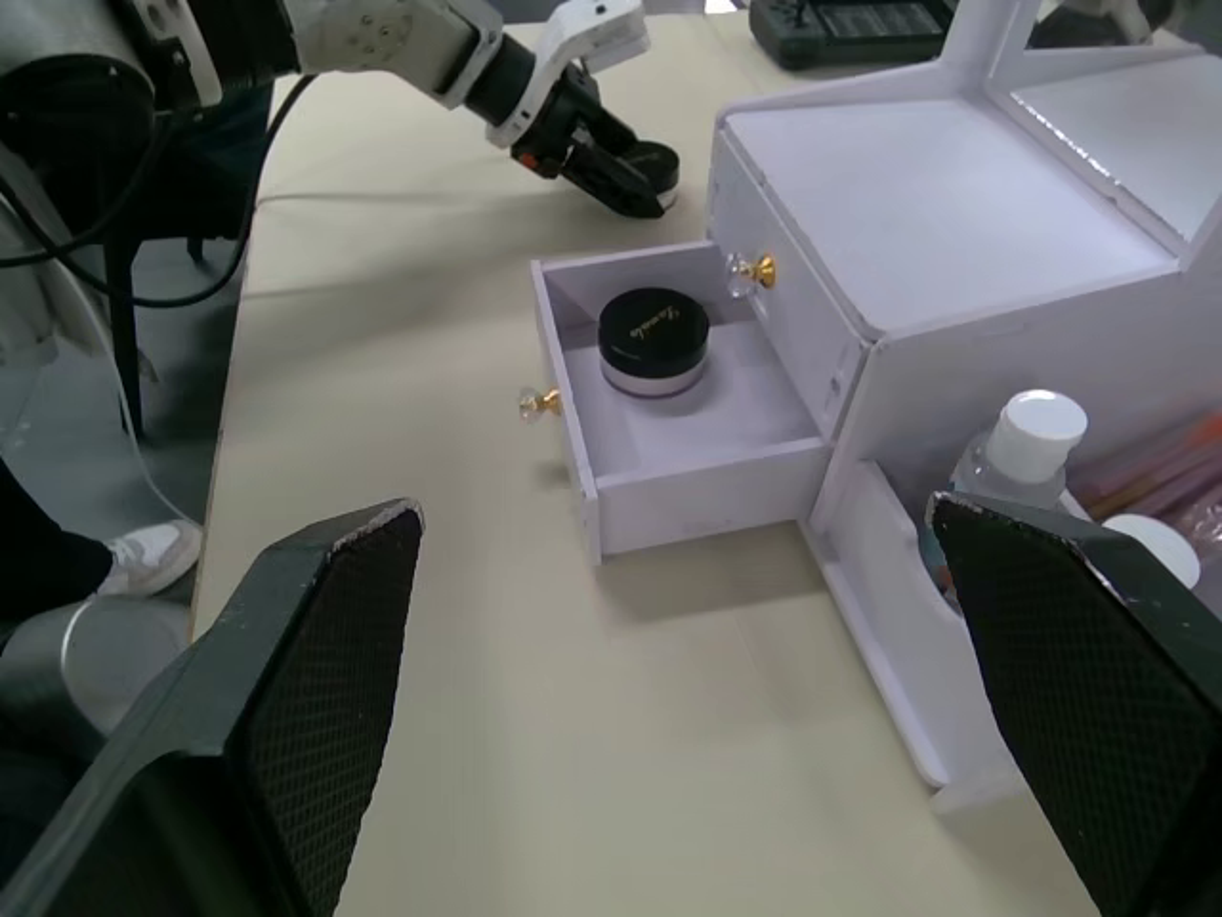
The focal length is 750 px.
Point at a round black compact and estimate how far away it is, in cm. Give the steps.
Position in the image: (652, 329)
Edge pixels: (653, 289), (653, 396)
Apparent span = 396 - 289 = 107 px
Physical span: about 5.3 cm
Depth = focal length * physical span / apparent span = 750 * 5.3 / 107 = 37.1 cm
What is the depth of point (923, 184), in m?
0.296
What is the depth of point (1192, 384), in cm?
30.3
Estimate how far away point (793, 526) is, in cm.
33.3
